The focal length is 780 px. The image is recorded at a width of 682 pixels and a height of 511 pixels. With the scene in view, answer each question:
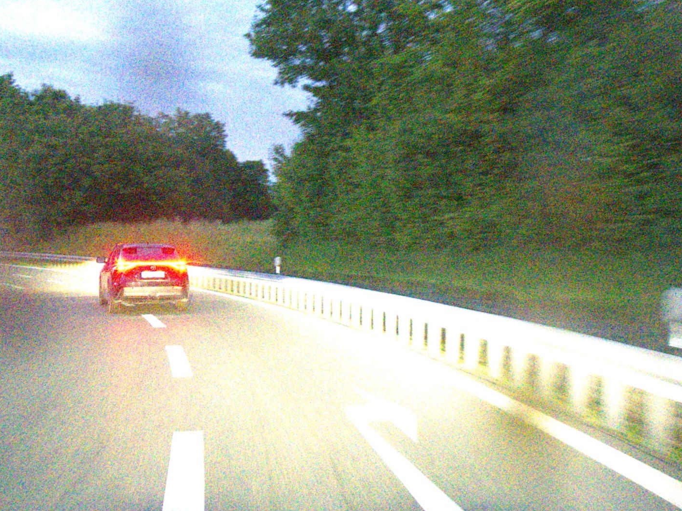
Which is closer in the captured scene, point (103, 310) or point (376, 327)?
point (376, 327)

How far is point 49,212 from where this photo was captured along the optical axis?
55.1 m

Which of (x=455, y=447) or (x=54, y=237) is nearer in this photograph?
(x=455, y=447)

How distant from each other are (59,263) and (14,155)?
43.2 feet

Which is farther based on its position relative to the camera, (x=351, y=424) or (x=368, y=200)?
(x=368, y=200)

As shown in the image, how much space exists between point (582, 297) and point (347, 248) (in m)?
13.3

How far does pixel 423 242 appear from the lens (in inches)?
818

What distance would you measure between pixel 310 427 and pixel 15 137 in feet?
200

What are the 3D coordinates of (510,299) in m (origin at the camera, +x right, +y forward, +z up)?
(2.62, 12.17, -0.65)

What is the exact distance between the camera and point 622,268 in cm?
1167

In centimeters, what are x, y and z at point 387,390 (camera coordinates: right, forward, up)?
(50, 847, -139)

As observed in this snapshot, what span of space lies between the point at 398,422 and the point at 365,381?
209 cm

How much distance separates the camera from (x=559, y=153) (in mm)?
14684

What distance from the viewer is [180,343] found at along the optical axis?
1274 cm

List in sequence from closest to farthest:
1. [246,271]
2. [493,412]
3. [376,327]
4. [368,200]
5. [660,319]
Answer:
1. [493,412]
2. [660,319]
3. [376,327]
4. [368,200]
5. [246,271]

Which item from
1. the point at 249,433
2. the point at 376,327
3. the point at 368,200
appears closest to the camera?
the point at 249,433

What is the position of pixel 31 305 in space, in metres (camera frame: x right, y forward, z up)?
(-8.54, 21.37, -1.32)

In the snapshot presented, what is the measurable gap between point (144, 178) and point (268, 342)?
1802 inches

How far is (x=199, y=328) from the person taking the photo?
1489 cm

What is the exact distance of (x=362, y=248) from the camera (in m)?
24.1

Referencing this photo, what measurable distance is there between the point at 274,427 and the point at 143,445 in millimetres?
1186

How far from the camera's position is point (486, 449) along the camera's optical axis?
608 cm

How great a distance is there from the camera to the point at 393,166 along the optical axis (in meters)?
21.1
